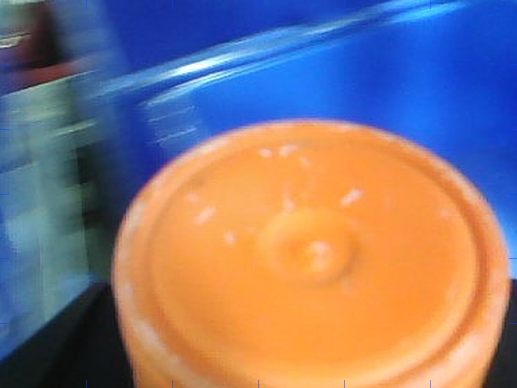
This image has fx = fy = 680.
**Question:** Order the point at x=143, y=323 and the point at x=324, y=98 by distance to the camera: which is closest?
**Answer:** The point at x=143, y=323

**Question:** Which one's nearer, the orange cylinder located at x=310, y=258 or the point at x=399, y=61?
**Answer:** The orange cylinder located at x=310, y=258

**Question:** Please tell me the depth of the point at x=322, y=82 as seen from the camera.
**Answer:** 58.4 centimeters

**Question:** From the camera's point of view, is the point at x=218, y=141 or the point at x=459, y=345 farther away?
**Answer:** The point at x=218, y=141

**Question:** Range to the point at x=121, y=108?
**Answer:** 57.4 centimeters

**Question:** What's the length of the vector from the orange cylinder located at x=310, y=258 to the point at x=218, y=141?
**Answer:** 2.6 centimeters

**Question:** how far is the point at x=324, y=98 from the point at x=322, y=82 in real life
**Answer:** 1.5 centimeters

